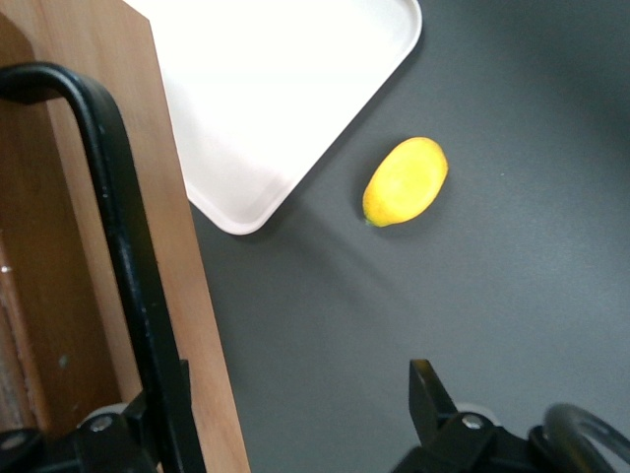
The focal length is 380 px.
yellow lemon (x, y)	(406, 181)
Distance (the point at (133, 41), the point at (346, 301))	27.7 centimetres
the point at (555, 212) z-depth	33.6 centimetres
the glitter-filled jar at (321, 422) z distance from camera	can't see any glitter-filled jar
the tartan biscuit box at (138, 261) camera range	tartan biscuit box not visible
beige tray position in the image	(285, 89)
